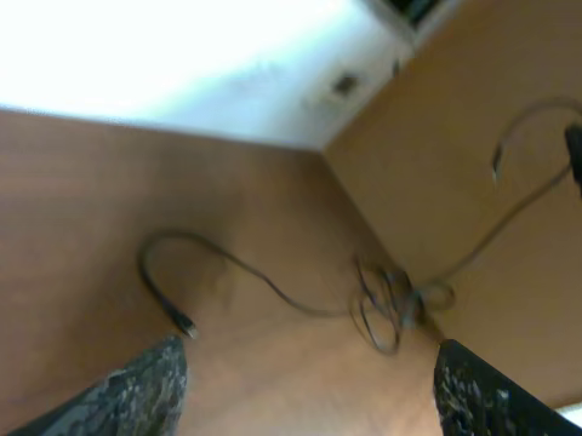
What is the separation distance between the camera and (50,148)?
0.544 meters

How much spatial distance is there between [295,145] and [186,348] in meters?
0.664

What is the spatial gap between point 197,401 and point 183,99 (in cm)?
48.4

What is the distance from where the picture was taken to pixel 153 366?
7.7cm

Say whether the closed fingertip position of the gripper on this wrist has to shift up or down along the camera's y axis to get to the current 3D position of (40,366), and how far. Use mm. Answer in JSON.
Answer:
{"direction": "down", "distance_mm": 107}

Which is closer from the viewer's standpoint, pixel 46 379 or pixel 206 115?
pixel 46 379

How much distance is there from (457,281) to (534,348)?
21.1 centimetres

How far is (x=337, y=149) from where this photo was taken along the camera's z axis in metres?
1.118

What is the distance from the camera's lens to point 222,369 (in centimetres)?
50.6

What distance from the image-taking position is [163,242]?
56.9 centimetres

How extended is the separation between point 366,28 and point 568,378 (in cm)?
83.8

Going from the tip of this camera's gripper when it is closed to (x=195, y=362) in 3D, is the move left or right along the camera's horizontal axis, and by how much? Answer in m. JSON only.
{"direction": "left", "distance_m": 0.122}

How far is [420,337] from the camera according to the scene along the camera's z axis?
87.1cm

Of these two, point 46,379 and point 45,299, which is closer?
point 46,379

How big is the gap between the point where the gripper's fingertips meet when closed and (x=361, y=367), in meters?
0.641

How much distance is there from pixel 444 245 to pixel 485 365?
92.6 centimetres

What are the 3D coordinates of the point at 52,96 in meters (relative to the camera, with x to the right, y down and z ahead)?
(-0.327, -0.168, 0.563)

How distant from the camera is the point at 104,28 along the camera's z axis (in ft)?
1.692

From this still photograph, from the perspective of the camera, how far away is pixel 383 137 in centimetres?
102.7

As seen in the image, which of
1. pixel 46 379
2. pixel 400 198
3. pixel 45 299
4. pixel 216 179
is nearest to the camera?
pixel 46 379

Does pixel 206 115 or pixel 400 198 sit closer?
pixel 206 115

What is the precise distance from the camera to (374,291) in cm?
86.1

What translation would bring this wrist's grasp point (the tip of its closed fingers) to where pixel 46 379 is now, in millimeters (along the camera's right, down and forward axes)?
(-235, 119, 289)

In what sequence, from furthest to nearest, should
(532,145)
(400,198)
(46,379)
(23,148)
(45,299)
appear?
(400,198) → (532,145) → (23,148) → (45,299) → (46,379)

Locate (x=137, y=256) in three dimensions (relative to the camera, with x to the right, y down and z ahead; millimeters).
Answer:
(-200, 50, 529)

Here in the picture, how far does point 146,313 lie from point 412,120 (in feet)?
2.537

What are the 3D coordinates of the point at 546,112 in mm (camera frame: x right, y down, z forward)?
(534, -222, 783)
